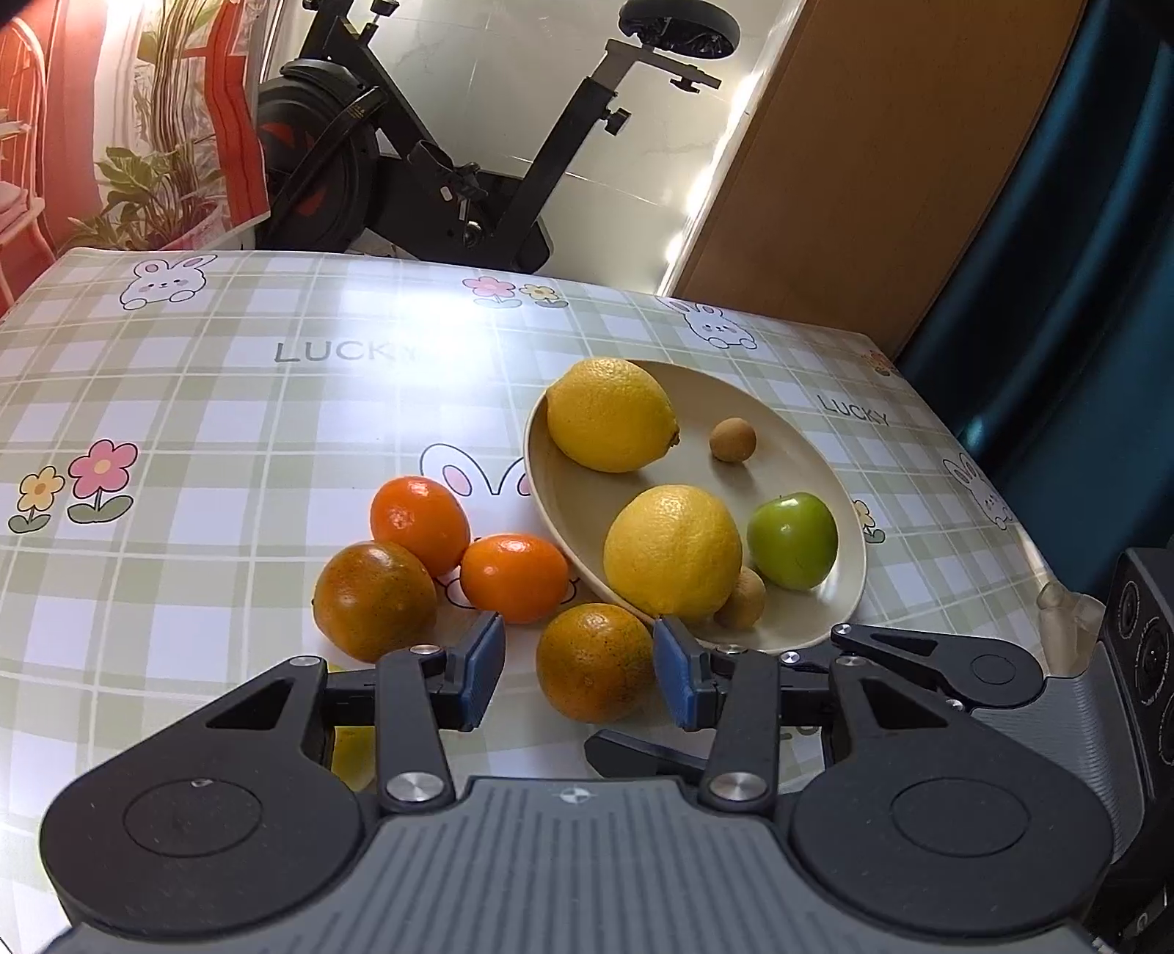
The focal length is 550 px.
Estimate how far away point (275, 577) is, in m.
0.19
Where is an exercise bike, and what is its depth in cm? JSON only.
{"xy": [320, 114], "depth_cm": 79.0}
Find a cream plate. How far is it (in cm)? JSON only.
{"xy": [580, 501], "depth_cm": 26.2}
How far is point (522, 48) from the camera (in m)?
0.90
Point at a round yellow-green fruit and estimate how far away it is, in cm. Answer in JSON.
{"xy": [674, 544], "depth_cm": 19.8}
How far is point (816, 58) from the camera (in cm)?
40.9
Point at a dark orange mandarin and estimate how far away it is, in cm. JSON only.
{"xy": [417, 514], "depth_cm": 19.8}
